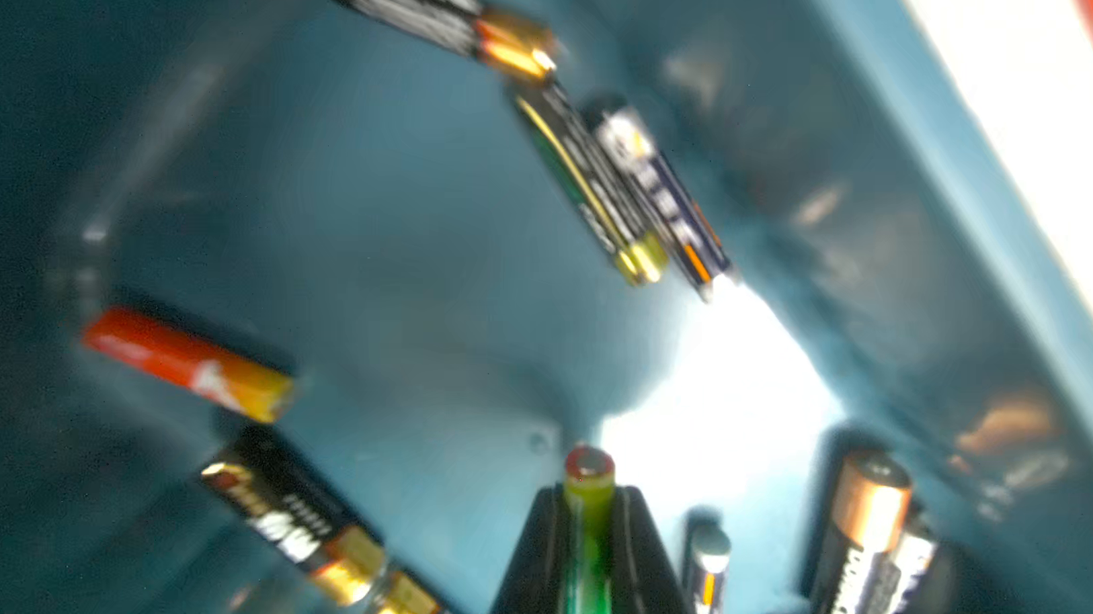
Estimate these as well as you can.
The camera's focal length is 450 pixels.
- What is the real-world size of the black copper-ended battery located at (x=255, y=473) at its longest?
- 5.0cm
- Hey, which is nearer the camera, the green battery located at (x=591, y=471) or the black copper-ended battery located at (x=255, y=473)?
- the green battery
